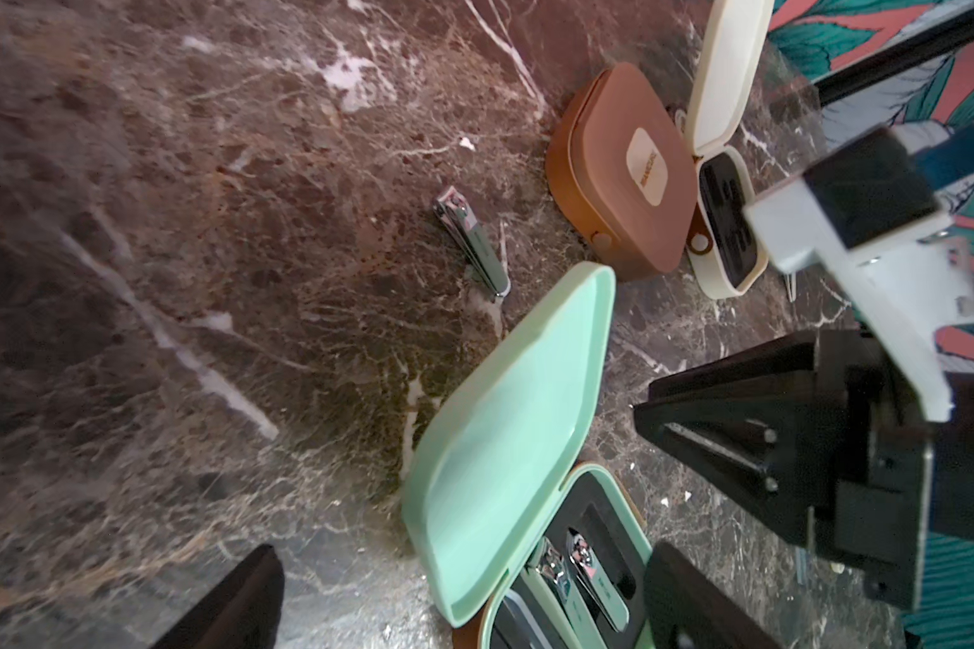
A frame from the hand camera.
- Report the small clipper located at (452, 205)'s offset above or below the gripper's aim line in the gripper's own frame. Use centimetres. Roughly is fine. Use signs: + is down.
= -5
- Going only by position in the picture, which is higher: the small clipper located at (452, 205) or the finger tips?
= the small clipper located at (452, 205)
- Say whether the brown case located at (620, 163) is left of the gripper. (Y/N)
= N
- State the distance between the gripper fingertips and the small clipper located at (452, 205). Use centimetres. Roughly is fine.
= 14
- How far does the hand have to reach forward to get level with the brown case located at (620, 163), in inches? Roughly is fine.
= 8
